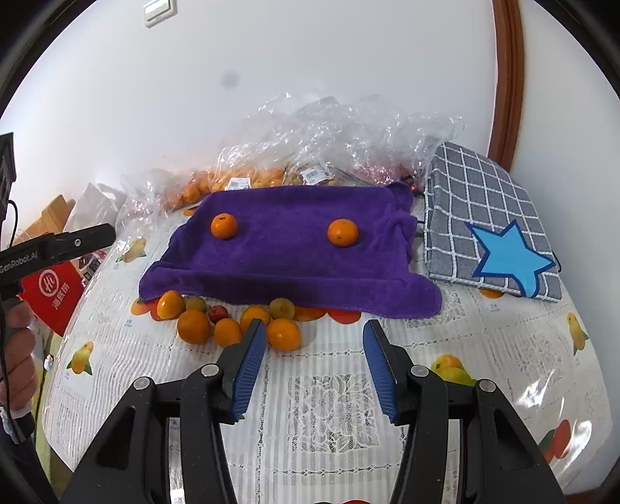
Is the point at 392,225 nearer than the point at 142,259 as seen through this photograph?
Yes

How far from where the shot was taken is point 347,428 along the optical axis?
6.76 inches

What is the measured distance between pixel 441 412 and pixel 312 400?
16.8 cm

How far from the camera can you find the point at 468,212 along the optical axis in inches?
12.83

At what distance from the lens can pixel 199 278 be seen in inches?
10.75

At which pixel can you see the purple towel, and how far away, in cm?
(287,252), 33.1 cm

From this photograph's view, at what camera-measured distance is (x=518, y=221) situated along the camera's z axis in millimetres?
295

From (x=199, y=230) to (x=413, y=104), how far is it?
0.53 metres

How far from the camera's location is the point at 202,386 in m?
0.06

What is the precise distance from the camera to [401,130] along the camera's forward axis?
33.1cm

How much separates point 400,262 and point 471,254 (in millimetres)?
116

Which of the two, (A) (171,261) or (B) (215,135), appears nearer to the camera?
(A) (171,261)

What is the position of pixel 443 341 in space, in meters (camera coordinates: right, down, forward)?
(0.138, 0.084, 0.219)

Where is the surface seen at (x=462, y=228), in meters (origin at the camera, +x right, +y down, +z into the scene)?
(0.226, -0.052, 0.311)

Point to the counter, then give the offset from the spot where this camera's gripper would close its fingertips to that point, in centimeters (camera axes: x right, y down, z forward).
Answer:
(329, 396), offset (1.3, 8.6, 6.7)

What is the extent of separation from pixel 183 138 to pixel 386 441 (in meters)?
0.69

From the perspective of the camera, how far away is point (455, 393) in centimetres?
6.4

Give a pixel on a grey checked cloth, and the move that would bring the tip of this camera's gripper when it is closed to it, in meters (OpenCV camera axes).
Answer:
(477, 201), offset (0.278, -0.142, 0.202)

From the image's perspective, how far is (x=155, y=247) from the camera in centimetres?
38.1

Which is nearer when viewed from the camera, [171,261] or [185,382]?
[185,382]
